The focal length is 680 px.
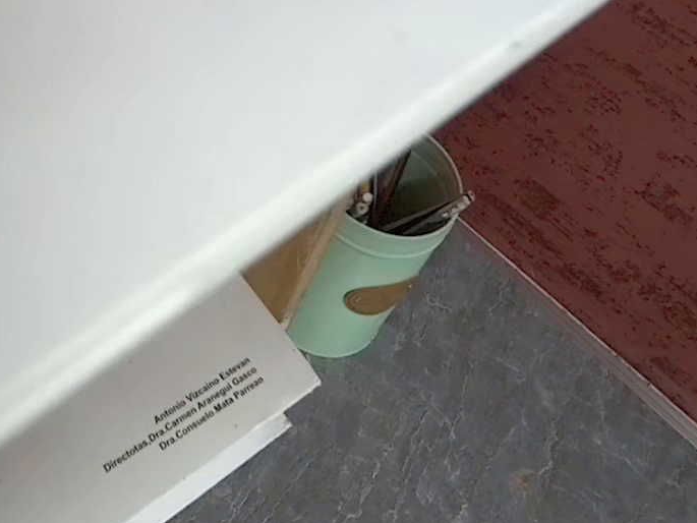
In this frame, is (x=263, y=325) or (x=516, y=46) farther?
(x=263, y=325)

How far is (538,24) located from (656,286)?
2.033 ft

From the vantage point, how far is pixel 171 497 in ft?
0.76

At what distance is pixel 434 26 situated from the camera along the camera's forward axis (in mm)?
88

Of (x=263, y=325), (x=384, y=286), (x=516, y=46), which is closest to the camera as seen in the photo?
(x=516, y=46)

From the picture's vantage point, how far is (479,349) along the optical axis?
62.7 centimetres

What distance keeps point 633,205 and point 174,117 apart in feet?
2.05

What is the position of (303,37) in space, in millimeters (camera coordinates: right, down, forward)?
(-6, -26, 83)

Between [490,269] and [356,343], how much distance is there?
0.17m

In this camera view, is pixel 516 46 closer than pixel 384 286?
Yes

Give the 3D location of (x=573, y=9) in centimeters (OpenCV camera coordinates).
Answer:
(2.8, -3.2, 9.9)

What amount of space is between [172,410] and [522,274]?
50.4cm

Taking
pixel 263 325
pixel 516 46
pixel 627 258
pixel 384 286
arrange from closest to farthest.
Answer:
pixel 516 46
pixel 263 325
pixel 384 286
pixel 627 258

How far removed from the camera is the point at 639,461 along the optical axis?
61.7cm

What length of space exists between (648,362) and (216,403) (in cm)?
56.0

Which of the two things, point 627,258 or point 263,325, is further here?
point 627,258

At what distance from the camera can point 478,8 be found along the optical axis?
0.09 m

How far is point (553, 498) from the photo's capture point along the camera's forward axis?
575 mm

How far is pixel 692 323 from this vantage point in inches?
26.32

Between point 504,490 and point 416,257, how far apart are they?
191 mm

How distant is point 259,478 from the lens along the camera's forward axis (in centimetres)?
50.3

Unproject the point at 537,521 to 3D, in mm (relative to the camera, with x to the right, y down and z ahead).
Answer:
(126, 172, 560)

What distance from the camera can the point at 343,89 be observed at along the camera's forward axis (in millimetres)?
79
